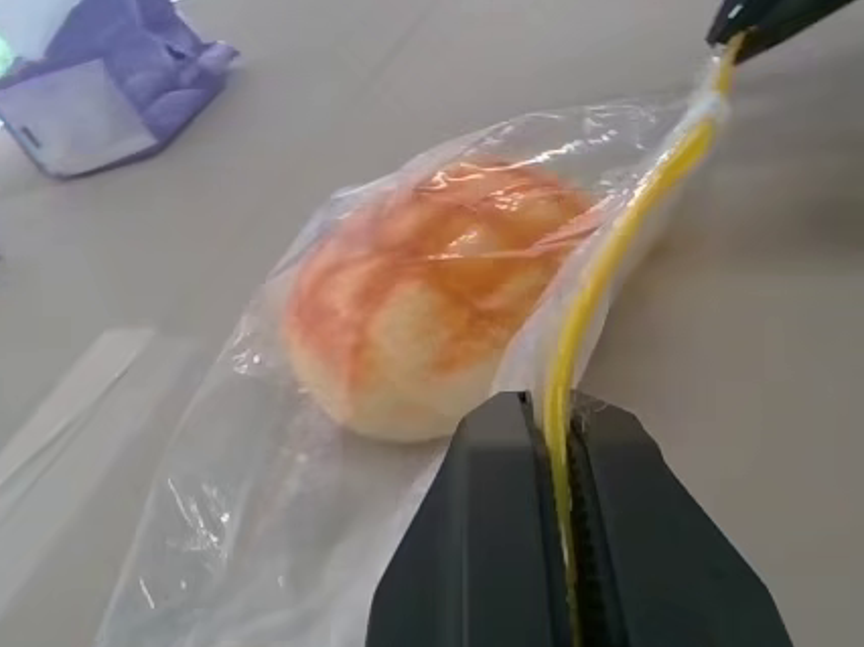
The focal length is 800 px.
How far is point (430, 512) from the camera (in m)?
0.07
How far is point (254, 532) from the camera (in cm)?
19.7
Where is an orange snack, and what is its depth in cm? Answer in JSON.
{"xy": [408, 303], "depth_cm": 19.1}
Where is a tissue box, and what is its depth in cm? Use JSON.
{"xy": [124, 76], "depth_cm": 43.2}
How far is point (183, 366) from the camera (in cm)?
27.0
